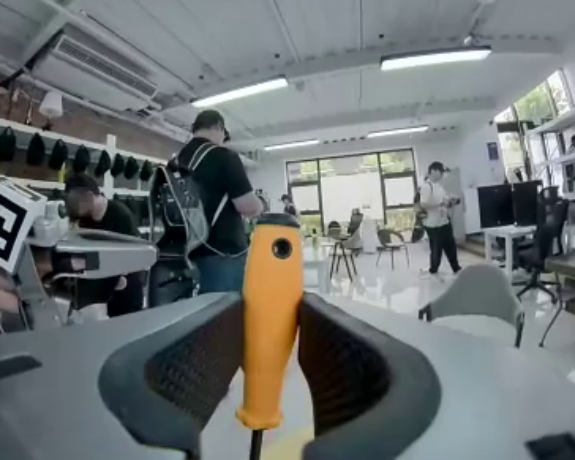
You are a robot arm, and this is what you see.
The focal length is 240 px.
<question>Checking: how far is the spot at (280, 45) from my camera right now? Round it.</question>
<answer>about 205 cm</answer>
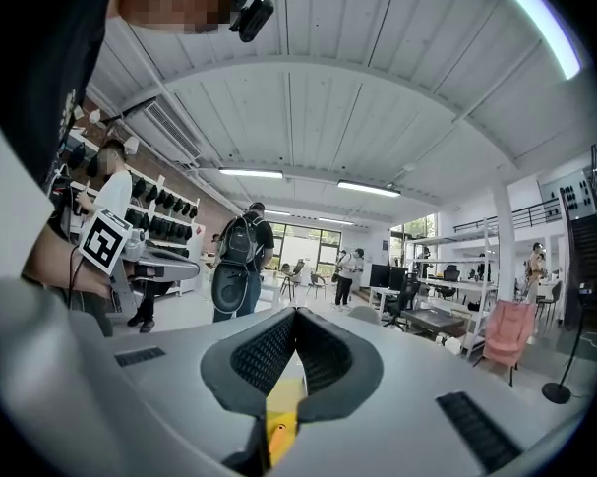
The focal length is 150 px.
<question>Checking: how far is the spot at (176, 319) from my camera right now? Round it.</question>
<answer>about 164 cm</answer>
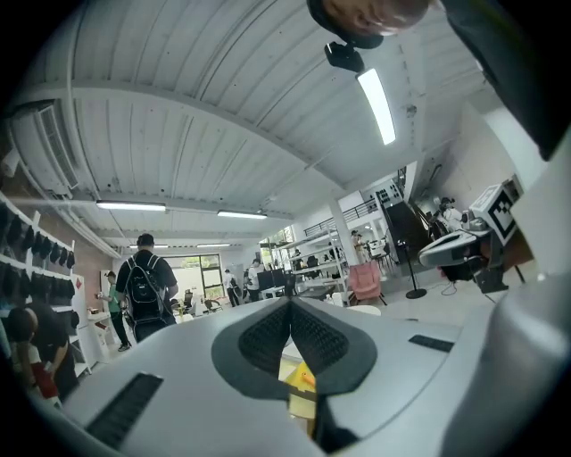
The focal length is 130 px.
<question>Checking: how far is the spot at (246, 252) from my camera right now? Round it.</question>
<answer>about 552 cm</answer>
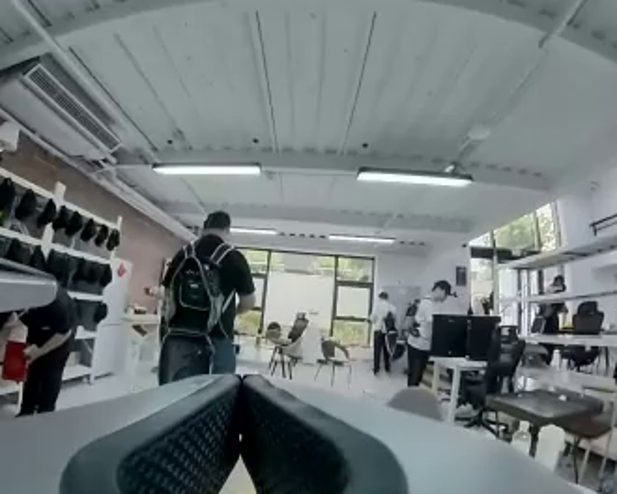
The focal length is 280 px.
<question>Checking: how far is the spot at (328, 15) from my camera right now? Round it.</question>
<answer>about 149 cm</answer>
